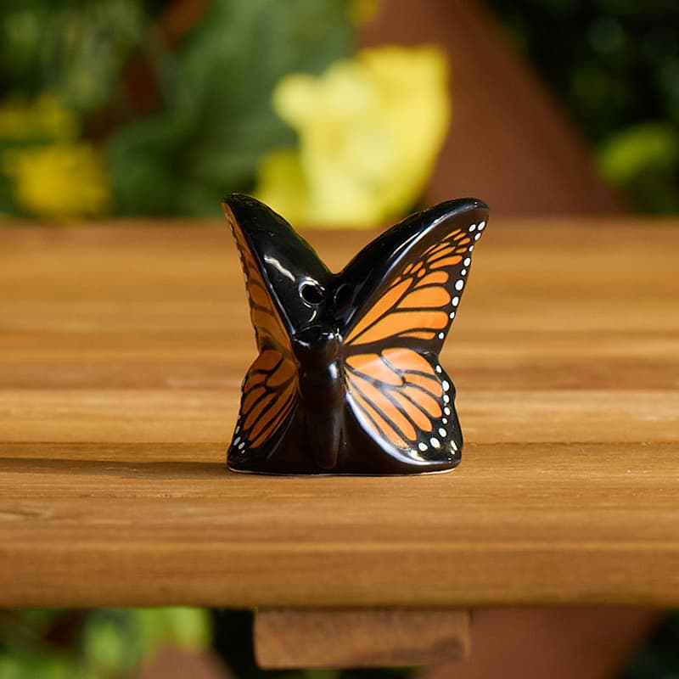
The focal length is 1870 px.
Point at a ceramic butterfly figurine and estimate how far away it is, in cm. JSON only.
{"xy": [350, 345], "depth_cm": 44.2}
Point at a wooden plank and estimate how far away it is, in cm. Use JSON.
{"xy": [358, 637], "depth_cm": 40.0}
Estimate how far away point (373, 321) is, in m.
0.445
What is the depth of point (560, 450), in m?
0.461
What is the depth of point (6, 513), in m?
0.417
